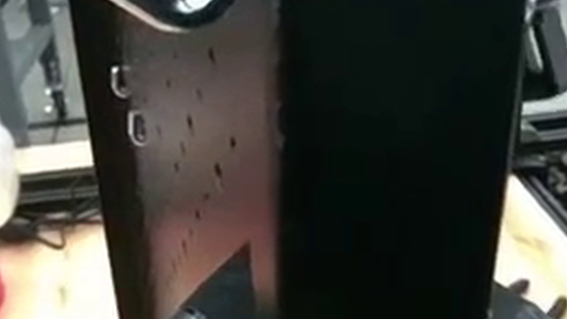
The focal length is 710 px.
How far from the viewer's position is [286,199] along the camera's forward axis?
0.06m

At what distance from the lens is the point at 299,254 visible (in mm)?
63

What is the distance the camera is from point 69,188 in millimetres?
711

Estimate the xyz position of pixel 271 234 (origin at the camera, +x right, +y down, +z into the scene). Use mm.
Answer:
(-1, 6, 63)

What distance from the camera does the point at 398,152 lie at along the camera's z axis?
2.46 inches

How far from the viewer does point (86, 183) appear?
27.98 inches

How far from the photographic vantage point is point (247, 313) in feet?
0.24

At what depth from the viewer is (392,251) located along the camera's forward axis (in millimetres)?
63

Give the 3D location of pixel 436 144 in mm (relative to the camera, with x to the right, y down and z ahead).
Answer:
(13, -1, 61)

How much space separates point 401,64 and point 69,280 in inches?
24.24

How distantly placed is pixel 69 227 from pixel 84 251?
0.05 m

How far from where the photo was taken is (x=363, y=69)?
58 millimetres

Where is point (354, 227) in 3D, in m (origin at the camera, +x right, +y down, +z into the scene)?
(0.006, 0.006, 0.063)

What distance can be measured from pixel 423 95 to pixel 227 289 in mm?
33

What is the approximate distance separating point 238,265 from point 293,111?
0.03 m

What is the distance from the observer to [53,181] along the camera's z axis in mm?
715
